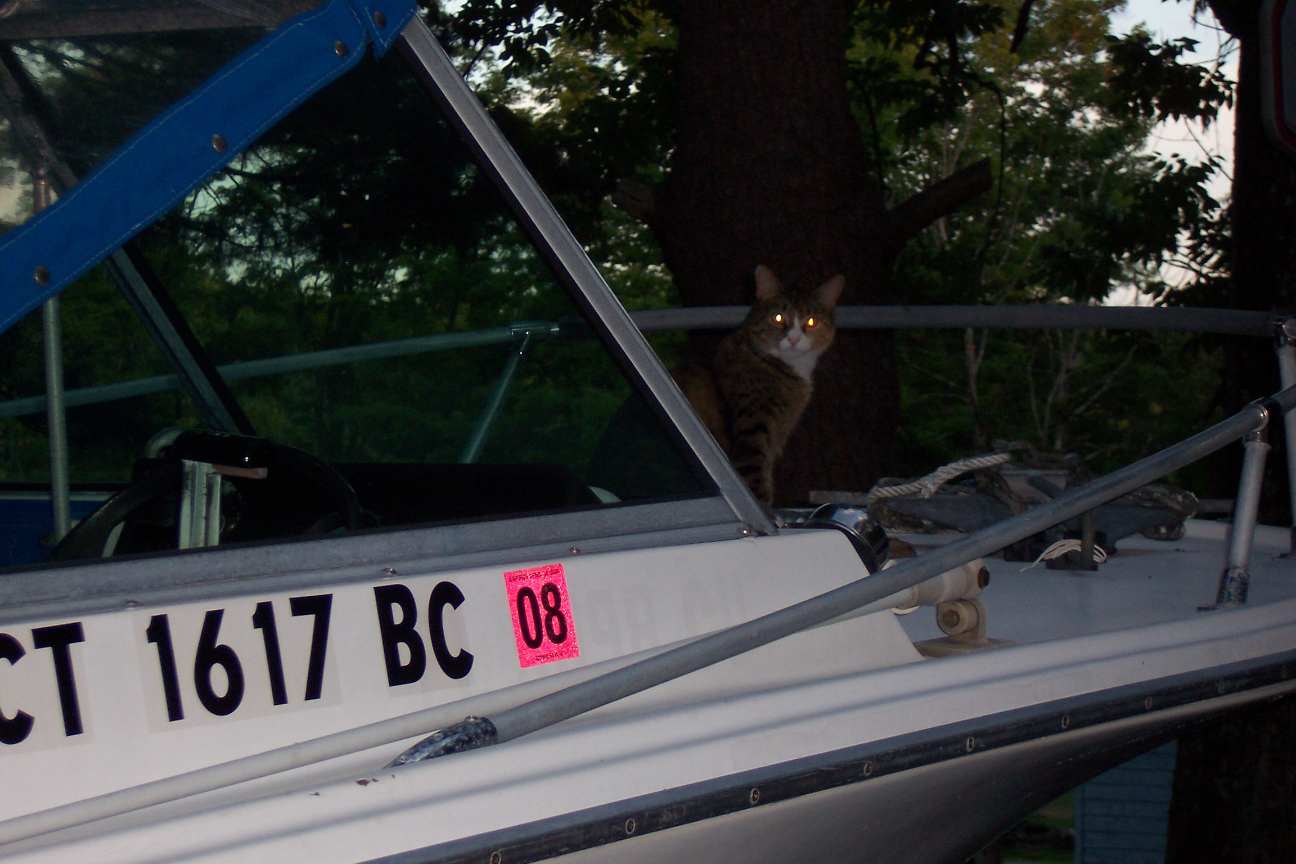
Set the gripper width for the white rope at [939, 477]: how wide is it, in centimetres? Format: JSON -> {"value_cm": 1.7}
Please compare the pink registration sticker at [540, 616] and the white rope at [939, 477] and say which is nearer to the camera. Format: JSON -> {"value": "pink registration sticker"}
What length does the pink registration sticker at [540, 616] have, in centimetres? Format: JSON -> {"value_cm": 6.8}
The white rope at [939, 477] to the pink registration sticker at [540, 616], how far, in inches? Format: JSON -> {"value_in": 29.2}
